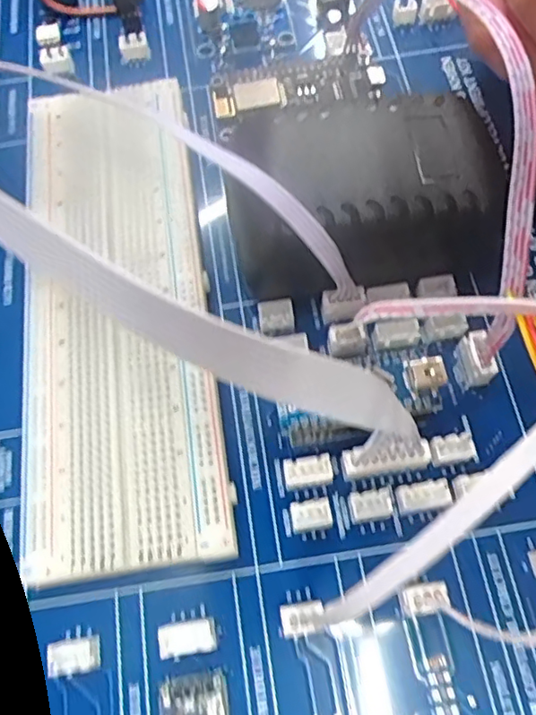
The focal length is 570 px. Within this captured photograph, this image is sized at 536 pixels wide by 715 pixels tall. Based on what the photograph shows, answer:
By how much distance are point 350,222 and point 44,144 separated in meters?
0.115

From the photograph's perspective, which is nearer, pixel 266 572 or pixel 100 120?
pixel 266 572

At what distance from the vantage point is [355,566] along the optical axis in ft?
0.490

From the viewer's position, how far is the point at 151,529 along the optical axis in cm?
14.7

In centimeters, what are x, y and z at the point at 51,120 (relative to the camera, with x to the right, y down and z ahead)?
(-7.6, -8.3, 19.9)

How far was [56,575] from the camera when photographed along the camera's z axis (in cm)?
14.3

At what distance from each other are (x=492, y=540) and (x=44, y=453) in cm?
12.3

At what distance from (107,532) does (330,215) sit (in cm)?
10.1

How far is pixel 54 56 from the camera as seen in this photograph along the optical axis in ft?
0.712

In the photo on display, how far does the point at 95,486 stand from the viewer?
5.99 inches

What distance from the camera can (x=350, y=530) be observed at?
0.506 feet

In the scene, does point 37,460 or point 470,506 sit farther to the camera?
point 37,460

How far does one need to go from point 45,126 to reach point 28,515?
13.3cm

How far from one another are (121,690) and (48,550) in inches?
1.53

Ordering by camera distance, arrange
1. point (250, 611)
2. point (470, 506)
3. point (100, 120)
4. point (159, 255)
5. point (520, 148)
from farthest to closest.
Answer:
point (100, 120) → point (159, 255) → point (250, 611) → point (520, 148) → point (470, 506)

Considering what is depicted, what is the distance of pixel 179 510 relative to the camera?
5.84 inches

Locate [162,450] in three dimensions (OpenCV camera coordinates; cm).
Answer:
(-2.9, 2.5, 15.5)

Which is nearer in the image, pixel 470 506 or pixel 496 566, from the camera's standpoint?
pixel 470 506

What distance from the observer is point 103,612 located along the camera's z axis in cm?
14.8

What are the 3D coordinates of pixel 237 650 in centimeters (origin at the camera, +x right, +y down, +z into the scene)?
(-0.8, 7.4, 14.3)

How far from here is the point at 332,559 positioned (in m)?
0.151

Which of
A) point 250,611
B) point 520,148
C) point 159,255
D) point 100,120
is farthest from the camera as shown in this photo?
point 100,120

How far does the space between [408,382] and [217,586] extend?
0.075 m
